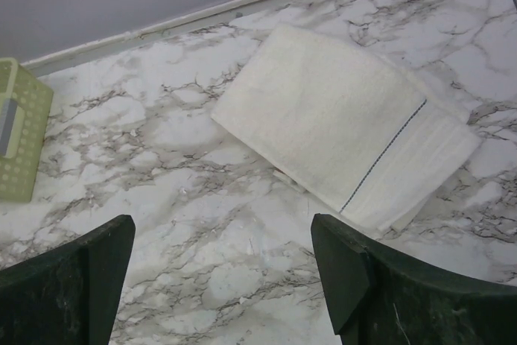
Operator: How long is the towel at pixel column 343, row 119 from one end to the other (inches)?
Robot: 10.9 inches.
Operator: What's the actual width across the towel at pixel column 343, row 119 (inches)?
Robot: 6.5 inches.
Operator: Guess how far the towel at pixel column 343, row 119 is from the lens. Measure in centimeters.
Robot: 35.6 centimeters.
